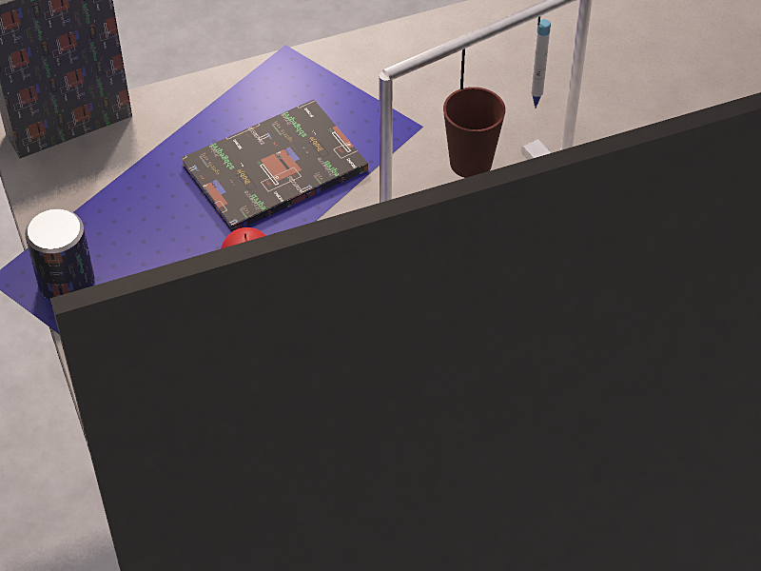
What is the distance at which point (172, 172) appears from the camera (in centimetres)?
227.2

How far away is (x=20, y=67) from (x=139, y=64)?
59.95 inches

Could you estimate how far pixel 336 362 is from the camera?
1.67m

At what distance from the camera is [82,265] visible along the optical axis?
6.851 feet

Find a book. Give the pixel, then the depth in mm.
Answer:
(273, 165), 2261 mm

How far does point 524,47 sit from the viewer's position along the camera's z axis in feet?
7.98

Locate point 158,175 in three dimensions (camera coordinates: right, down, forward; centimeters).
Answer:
(-31.0, -15.3, 226.9)

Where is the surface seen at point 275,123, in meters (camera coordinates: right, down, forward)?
(-0.150, -0.231, 2.311)

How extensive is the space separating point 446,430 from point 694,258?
1.116ft

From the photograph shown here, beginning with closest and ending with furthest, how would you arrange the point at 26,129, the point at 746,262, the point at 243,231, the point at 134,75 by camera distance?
1. the point at 746,262
2. the point at 243,231
3. the point at 26,129
4. the point at 134,75

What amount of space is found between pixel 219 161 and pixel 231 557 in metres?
0.62

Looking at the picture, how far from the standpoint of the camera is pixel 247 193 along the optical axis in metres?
2.23

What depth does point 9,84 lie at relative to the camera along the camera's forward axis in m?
2.18

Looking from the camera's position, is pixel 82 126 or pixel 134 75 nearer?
pixel 82 126

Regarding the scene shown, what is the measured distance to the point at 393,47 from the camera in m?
2.43

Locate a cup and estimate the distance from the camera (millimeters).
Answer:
(473,129), 1942 millimeters

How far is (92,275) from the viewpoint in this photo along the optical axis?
2.13 meters

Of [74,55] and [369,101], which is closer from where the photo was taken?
[74,55]

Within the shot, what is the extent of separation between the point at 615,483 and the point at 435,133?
56.7cm
